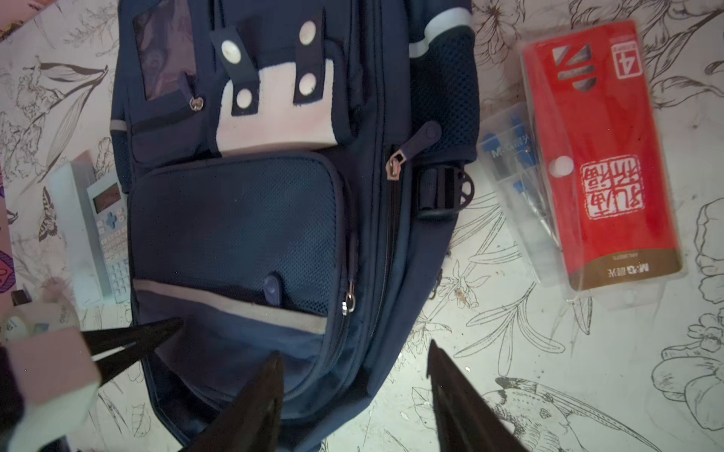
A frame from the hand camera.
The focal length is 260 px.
- From the spot where the gripper fingertips meet, where is the pale blue-grey calculator? I want three numbers in centimeters, along the camera axes x right, y up, z backward.
= (-33.6, 8.0, -25.1)
